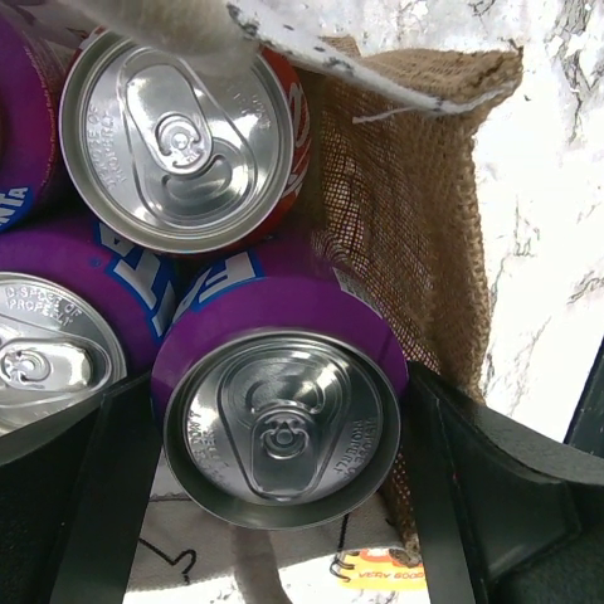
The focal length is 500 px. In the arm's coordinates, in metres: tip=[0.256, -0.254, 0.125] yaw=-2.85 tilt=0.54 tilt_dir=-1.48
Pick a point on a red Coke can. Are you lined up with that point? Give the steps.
Red Coke can: pixel (183, 139)
Where the gripper would land: (282, 369)
Offset right in the image ~ -0.023 m
Offset up in the image ~ 0.066 m
Image right, in the arm's axes = (cos(yaw), sin(yaw)) = (cos(-2.85), sin(-2.85)) = (-0.958, -0.287)
Image up, in the arm's axes = (-sin(yaw), cos(yaw)) = (0.287, -0.958)
Move = offset right * image right + offset up * image up = -0.023 * (-0.958, -0.287) + 0.066 * (0.287, -0.958) = (0.041, -0.057) m
New position = tip + move = (0.256, -0.254) + (0.041, -0.057) = (0.297, -0.311) m
Length of the move = sqrt(0.041**2 + (-0.057)**2) = 0.070 m
Lined up (within 0.02 m)? 0.070 >= 0.02, so no
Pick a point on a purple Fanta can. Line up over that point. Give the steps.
Purple Fanta can: pixel (277, 422)
Where the gripper would land: (282, 369)
Offset right in the image ~ -0.004 m
Offset up in the image ~ 0.005 m (measured in the arm's xy plane; from this camera angle, the point appears below the landing spot)
Image right, in the arm's axes = (cos(yaw), sin(yaw)) = (cos(-2.85), sin(-2.85)) = (-0.958, -0.287)
Image up, in the arm's axes = (-sin(yaw), cos(yaw)) = (0.287, -0.958)
Move = offset right * image right + offset up * image up = -0.004 * (-0.958, -0.287) + 0.005 * (0.287, -0.958) = (0.005, -0.004) m
New position = tip + move = (0.256, -0.254) + (0.005, -0.004) = (0.261, -0.258) m
Length of the move = sqrt(0.005**2 + (-0.004)**2) = 0.006 m
Lined up before moving (within 0.02 m)? 0.006 < 0.02, so yes
